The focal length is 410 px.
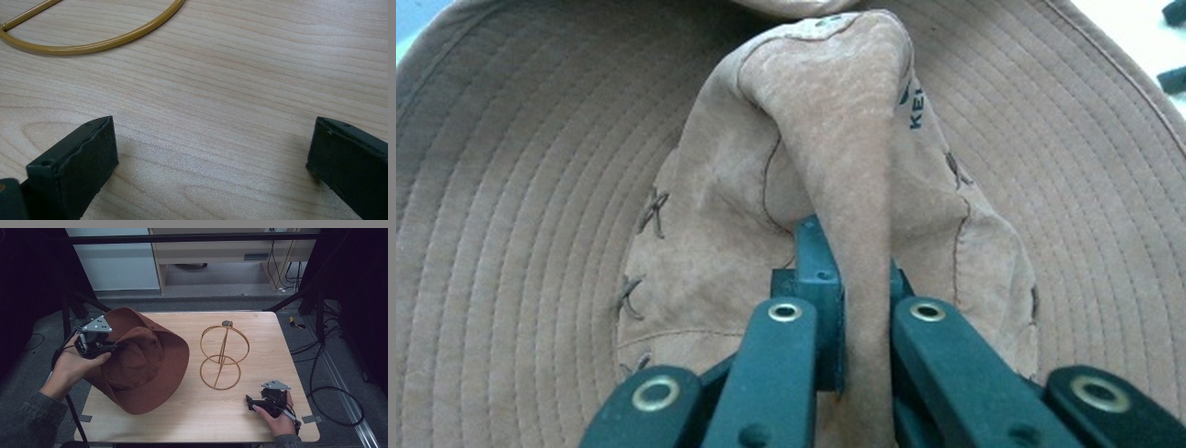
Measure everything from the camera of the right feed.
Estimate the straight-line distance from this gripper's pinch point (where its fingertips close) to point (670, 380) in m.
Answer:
0.062

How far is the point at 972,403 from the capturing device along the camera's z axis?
0.054m

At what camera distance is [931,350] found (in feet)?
0.213

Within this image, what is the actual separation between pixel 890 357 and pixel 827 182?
1.52 inches

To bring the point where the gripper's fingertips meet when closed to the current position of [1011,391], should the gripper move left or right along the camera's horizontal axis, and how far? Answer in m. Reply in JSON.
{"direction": "right", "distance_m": 0.021}

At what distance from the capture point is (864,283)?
0.082 meters

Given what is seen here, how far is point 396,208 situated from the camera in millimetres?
127

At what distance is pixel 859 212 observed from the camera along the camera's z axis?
8.6cm

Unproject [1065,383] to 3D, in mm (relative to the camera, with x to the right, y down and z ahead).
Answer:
(40, 23, 58)

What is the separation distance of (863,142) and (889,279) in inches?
1.17

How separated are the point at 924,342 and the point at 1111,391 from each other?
0.026m

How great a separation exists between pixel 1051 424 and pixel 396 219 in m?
0.178

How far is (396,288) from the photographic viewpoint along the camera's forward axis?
12.9 centimetres

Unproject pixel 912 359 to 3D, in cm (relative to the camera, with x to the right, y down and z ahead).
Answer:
(2.0, 2.2, 6.7)

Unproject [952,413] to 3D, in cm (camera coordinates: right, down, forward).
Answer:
(2.2, 2.5, 5.4)

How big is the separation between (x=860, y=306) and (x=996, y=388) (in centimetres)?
3.0

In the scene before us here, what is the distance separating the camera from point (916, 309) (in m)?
0.076

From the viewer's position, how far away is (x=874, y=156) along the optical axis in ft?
0.285

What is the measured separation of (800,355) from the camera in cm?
6.3

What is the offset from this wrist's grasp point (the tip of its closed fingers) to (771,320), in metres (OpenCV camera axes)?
(-0.013, 0.009, -0.042)

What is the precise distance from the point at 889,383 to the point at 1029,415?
28 millimetres
